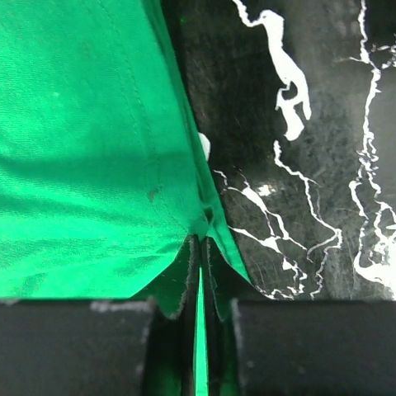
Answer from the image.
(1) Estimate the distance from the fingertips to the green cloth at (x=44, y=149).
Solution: It measures 7.9 centimeters.
